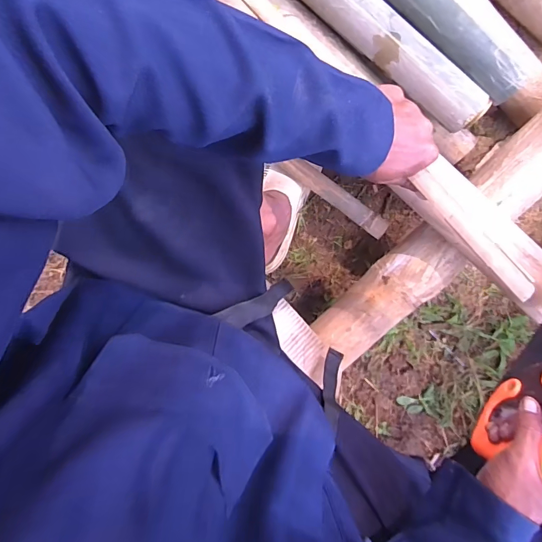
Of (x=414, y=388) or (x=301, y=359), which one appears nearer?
(x=301, y=359)

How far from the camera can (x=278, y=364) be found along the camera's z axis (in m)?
0.356

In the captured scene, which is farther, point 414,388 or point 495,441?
point 414,388

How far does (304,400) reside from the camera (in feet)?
1.104

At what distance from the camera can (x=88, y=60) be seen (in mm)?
151

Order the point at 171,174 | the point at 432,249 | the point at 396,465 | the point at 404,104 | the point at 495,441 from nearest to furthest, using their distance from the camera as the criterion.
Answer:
the point at 404,104 → the point at 171,174 → the point at 495,441 → the point at 396,465 → the point at 432,249

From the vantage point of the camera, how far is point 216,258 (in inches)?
16.63

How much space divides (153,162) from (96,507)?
0.836 ft

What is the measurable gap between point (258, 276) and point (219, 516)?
27.9 cm

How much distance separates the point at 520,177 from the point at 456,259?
146 mm

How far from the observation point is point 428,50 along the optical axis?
458mm

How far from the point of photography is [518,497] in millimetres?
365

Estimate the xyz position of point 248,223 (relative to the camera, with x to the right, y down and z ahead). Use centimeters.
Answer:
(-2.1, -5.6, 43.4)

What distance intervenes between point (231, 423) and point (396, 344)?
561 millimetres

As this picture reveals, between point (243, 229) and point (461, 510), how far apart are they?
34.6cm

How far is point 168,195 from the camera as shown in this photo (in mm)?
363

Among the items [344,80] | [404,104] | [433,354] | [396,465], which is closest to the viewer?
[344,80]

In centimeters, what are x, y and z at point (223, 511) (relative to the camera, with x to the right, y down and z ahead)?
(-2.1, 11.7, 22.4)

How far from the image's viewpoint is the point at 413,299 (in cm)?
59.1

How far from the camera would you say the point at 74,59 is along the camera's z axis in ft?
0.487

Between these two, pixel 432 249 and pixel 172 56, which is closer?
pixel 172 56

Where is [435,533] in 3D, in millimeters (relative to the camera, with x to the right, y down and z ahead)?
(160, 244, 406)

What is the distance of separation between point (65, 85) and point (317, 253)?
0.616 meters
